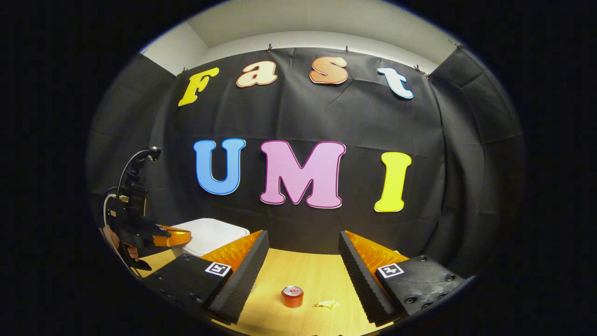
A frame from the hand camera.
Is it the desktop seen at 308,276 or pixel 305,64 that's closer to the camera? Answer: the desktop seen at 308,276
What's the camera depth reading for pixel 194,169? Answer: 62.0 cm
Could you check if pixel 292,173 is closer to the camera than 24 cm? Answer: no
